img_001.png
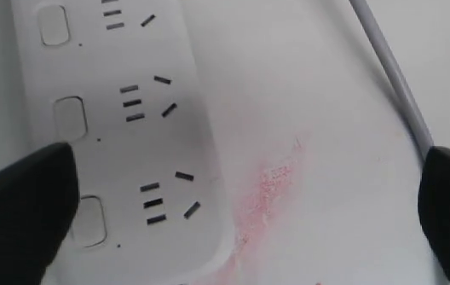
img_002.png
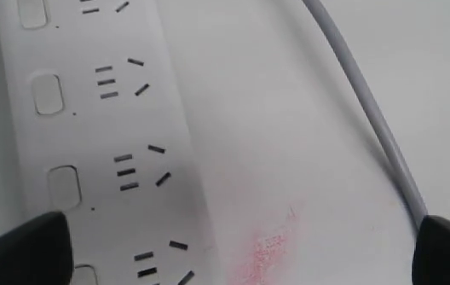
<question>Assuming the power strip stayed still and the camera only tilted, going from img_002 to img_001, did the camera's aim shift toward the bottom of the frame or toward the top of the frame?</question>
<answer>toward the bottom of the frame</answer>
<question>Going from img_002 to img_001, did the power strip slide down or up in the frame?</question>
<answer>up</answer>
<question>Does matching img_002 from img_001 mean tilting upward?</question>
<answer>yes</answer>
